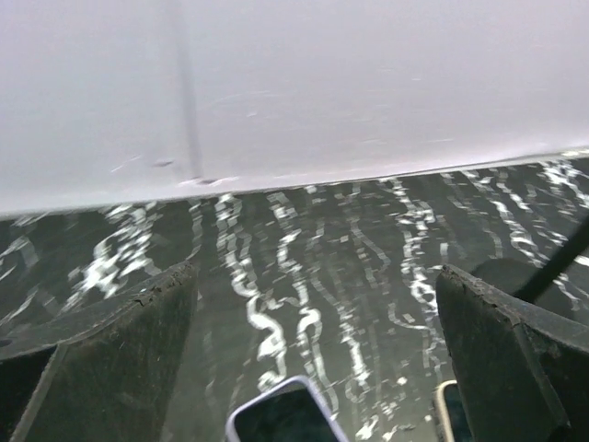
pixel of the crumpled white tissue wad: No crumpled white tissue wad in view.
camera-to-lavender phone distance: 313 millimeters.
